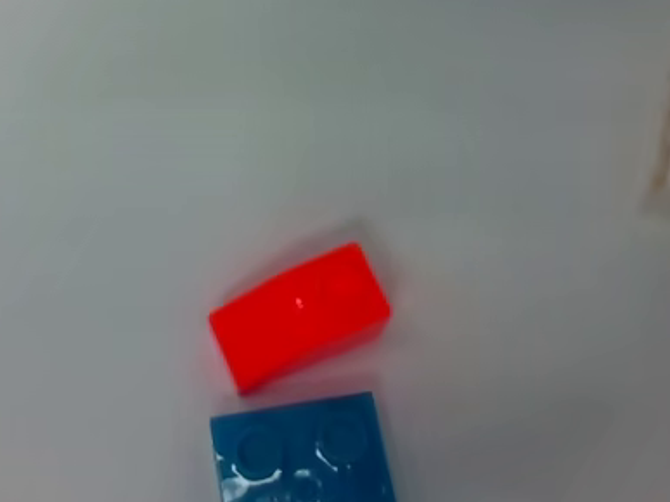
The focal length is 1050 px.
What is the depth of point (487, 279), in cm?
20.8
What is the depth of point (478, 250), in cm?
21.0
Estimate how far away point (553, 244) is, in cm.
21.0
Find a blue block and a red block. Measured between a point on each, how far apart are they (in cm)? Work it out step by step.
Blue block: at (310, 482), depth ≈ 18.7 cm
Red block: at (302, 314), depth ≈ 19.2 cm
Gap across the image ≈ 2.9 cm
Depth gap = 19.2 − 18.7 = 0.5 cm
Distance = √(gap across the image² + depth gap²) = √(2.9² + 0.5²) = 2.9 cm
